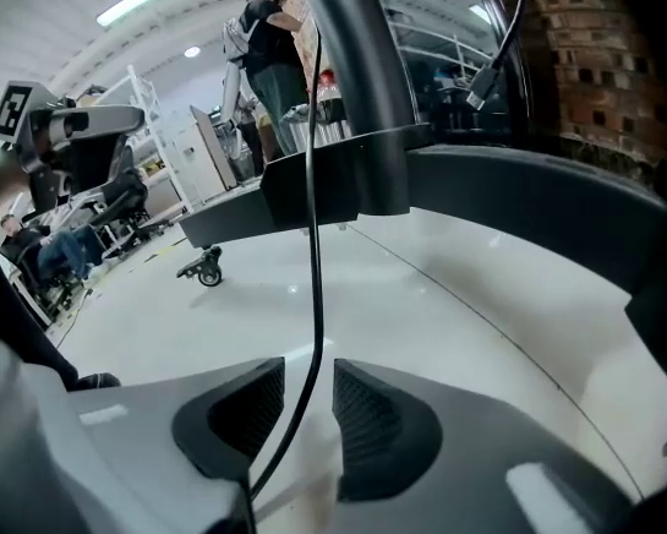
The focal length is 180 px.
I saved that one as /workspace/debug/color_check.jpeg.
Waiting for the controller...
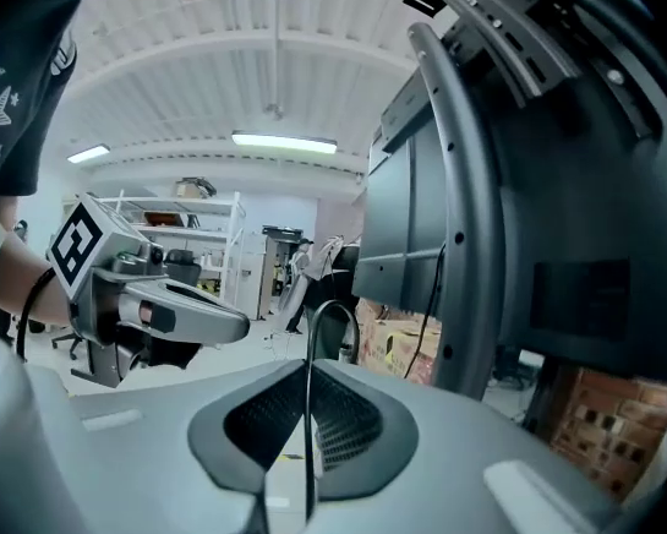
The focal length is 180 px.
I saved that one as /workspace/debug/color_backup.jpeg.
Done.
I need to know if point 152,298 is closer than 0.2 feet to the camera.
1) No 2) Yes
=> 1
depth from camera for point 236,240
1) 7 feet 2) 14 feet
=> 1
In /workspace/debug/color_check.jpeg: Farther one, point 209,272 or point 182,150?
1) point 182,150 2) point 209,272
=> 1
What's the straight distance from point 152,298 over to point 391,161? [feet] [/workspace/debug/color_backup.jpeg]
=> 2 feet
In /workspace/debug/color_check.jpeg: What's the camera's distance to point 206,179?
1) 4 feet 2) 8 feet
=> 2
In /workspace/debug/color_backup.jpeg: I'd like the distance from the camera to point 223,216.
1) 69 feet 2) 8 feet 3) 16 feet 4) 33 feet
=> 2
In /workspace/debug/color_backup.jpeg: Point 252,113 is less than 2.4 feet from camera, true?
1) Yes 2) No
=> 2
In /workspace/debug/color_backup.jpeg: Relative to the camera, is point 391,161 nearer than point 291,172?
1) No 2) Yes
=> 2
